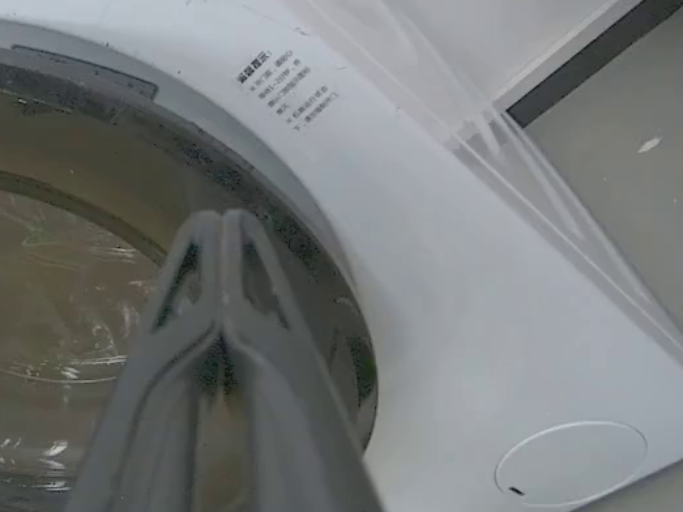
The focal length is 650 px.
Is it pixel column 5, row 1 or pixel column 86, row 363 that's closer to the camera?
Pixel column 5, row 1, by the look of it.
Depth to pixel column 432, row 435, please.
Maybe 51.1 cm.
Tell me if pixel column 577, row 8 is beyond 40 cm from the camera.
yes
